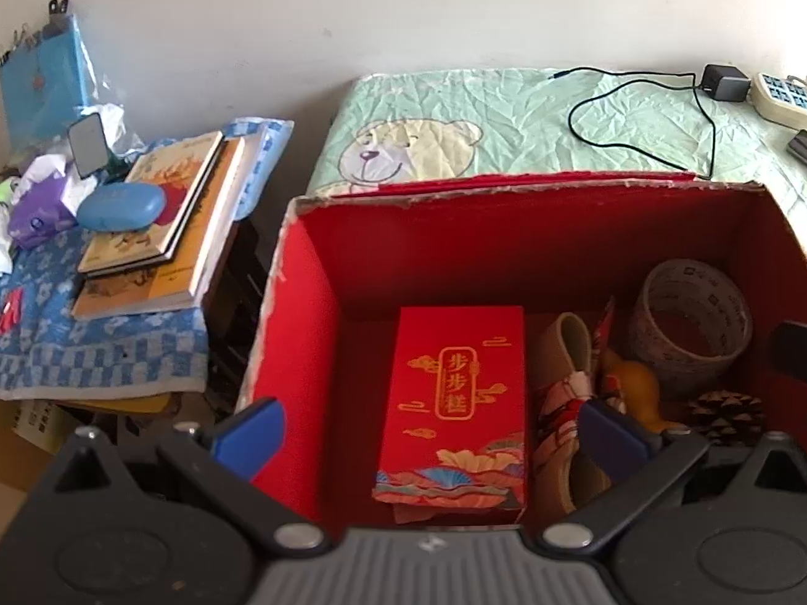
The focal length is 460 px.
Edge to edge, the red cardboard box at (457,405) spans 3 inches.
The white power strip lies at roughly 18 inches from the camera.
